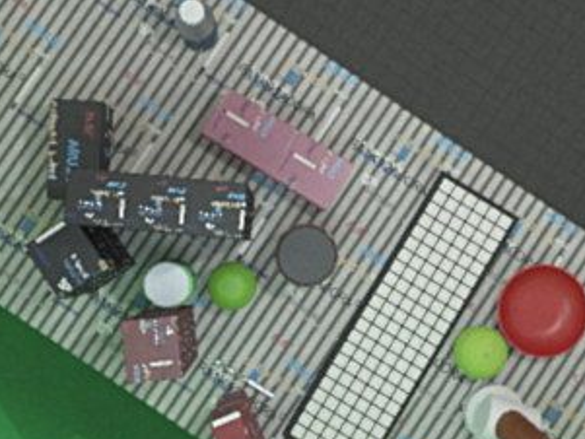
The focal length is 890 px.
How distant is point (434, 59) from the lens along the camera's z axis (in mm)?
2115

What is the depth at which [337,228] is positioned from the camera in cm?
126.2

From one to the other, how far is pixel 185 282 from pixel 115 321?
0.16 metres

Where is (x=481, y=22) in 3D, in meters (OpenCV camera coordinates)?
(0.451, -0.471, 2.119)

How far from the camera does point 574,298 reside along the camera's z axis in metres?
1.25

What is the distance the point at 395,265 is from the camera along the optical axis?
1.24m

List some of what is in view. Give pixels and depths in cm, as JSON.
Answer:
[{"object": "jar", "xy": [170, 282], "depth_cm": 115.9}, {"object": "box", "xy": [160, 204], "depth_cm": 95.9}]

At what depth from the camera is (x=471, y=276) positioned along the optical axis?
1245mm

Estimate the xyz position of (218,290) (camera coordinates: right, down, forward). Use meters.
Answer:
(-0.099, 0.095, 1.198)

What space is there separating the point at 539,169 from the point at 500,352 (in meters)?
1.01

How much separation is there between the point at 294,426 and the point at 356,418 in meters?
0.09

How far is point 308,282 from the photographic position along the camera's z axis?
116.2 cm

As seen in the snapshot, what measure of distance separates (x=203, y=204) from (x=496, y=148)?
129.9cm

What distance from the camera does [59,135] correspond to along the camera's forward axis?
1182mm

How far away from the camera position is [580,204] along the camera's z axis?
6.921 ft
